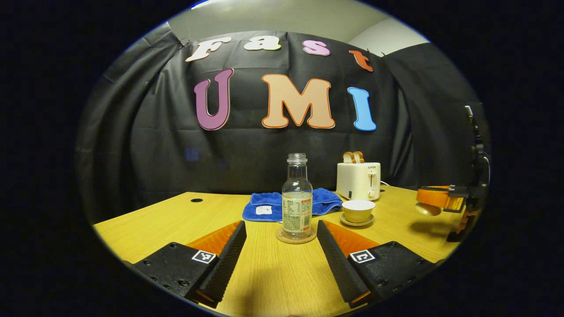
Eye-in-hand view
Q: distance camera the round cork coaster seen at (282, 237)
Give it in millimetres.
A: 250 millimetres from the camera.
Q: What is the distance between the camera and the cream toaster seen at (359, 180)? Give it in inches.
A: Somewhere near 16.2 inches.
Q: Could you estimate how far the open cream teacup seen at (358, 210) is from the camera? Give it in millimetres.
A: About 258 millimetres from the camera.
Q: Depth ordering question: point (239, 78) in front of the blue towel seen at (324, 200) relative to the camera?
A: no
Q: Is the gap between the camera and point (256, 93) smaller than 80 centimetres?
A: yes
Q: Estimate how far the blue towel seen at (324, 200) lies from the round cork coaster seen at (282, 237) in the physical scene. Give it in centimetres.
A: My estimate is 20.6 centimetres.
